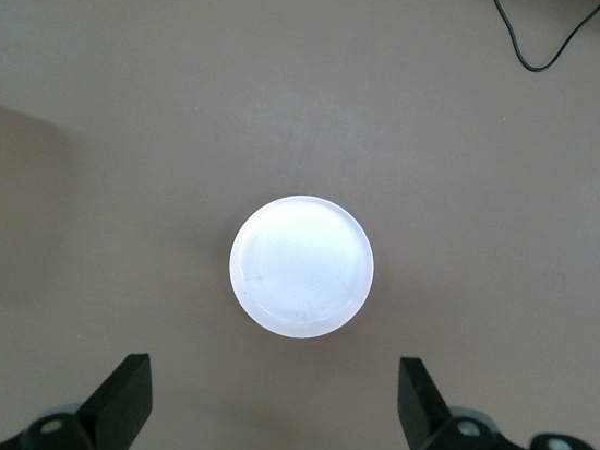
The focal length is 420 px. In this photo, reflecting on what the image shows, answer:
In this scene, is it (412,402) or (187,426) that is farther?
(187,426)

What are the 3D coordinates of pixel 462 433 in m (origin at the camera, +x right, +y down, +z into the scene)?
(0.040, 0.051, 0.103)

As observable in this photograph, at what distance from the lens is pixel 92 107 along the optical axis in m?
0.556

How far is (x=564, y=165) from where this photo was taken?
1.777 ft

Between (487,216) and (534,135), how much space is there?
12.1cm

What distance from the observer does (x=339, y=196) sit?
55.6 cm

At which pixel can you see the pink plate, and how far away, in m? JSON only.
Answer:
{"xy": [301, 267], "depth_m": 0.560}

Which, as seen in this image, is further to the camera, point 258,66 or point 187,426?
point 187,426

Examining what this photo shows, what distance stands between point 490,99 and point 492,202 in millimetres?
134

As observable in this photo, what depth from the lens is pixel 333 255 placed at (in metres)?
0.557

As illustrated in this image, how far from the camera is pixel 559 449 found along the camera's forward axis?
0.095 m

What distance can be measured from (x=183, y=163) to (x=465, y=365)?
18.29 inches

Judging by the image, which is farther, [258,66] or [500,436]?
[258,66]

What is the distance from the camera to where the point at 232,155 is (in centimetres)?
55.6

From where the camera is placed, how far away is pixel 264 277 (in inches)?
22.07

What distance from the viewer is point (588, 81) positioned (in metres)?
0.531

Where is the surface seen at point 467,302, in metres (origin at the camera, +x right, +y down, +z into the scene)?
(0.224, 0.103, 0.562)

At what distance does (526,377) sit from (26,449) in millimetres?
616
